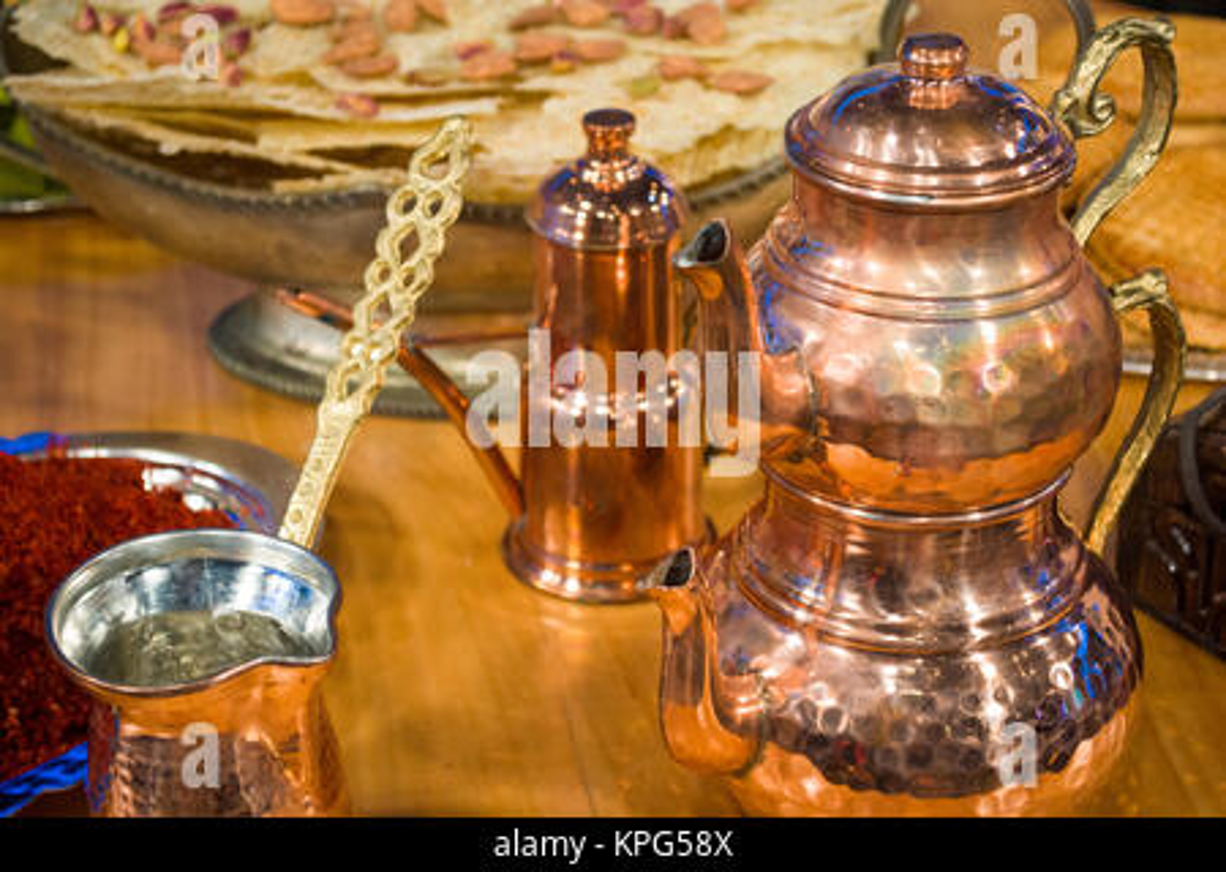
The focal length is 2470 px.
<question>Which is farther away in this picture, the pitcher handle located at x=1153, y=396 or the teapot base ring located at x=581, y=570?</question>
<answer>The more distant is the teapot base ring.</answer>
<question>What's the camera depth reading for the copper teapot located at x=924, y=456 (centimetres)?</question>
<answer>Roughly 81.2 centimeters from the viewpoint.</answer>
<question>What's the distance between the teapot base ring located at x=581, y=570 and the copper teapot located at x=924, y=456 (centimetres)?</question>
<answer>Looks like 29.6 centimeters.</answer>
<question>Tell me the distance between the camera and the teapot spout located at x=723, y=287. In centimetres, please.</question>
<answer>It's 83.0 centimeters away.</answer>
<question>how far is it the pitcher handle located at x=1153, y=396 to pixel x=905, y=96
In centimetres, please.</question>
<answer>About 17.0 centimeters, straight-line.</answer>
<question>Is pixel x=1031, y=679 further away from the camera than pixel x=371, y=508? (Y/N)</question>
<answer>N.</answer>
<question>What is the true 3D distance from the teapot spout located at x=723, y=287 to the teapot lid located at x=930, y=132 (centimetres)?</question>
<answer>That's roughly 8.7 centimeters.</answer>
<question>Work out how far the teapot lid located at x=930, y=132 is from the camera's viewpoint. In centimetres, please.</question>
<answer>Looks like 80.4 centimeters.</answer>
